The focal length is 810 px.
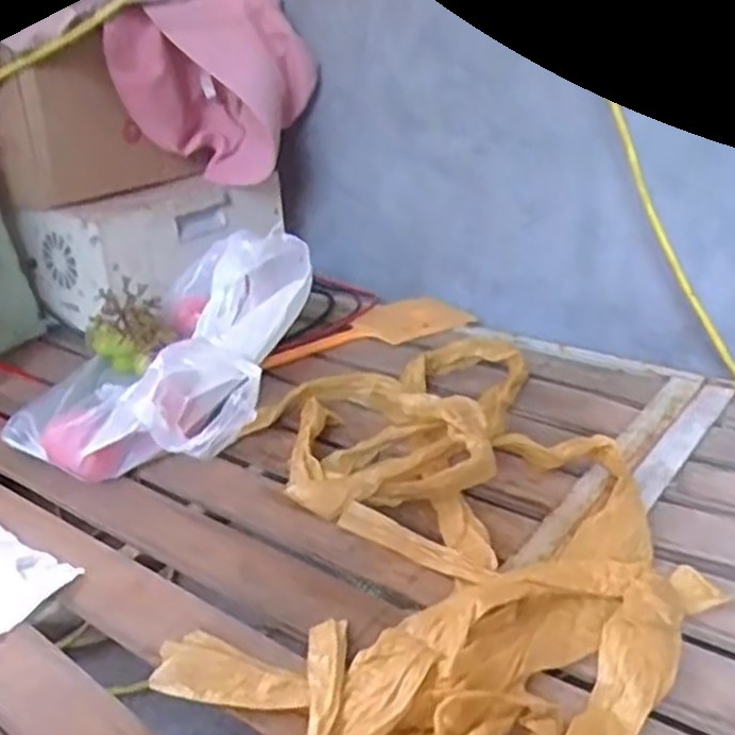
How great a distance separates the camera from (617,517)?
628 mm

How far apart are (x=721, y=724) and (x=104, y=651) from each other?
0.794 m

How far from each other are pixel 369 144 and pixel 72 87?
390 mm

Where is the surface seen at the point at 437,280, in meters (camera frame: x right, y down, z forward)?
(0.095, -0.119, 1.106)

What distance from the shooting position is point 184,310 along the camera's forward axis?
93.4 cm

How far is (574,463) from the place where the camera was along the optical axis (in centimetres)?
71.6

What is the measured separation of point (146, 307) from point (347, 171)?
413 mm

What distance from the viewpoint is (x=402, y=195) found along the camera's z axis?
1.113 m

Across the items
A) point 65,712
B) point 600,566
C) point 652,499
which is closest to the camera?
point 65,712

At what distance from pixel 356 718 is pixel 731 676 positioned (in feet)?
0.765

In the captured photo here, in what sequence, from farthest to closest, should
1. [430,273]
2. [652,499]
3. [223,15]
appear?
[430,273] > [223,15] > [652,499]

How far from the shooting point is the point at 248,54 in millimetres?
1047

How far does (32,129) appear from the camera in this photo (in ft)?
3.109

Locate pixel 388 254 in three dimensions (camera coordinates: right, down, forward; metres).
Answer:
(0.030, -0.165, 1.177)

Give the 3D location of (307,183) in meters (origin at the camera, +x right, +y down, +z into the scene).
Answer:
(-0.090, -0.277, 1.211)

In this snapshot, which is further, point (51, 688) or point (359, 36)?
point (359, 36)

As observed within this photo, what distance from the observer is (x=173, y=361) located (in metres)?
0.689

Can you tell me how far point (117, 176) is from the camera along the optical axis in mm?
1117

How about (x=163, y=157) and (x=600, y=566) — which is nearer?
(x=600, y=566)

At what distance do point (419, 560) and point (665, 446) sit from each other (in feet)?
0.896

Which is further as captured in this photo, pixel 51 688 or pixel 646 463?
pixel 646 463

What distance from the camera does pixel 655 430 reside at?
774 mm

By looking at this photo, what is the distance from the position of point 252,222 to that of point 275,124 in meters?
0.135
